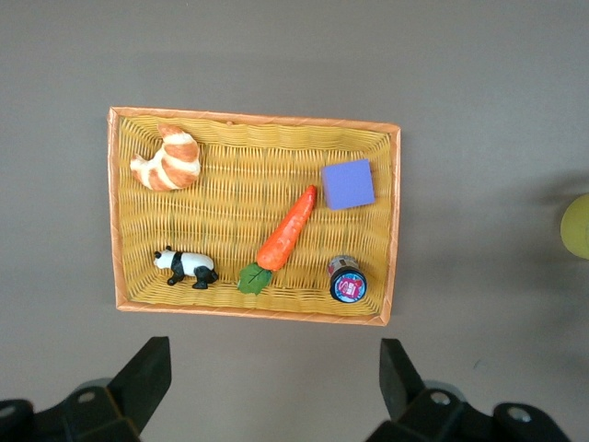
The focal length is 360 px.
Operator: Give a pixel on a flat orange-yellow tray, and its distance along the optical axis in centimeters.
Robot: <253, 118>, 47.6 cm
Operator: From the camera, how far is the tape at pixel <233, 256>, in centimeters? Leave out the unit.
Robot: No tape visible.
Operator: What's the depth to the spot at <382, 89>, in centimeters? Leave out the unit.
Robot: 53.4
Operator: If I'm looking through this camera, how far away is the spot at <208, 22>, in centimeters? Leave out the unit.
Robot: 51.9
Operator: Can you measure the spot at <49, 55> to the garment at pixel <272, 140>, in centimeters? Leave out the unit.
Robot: Not in view.
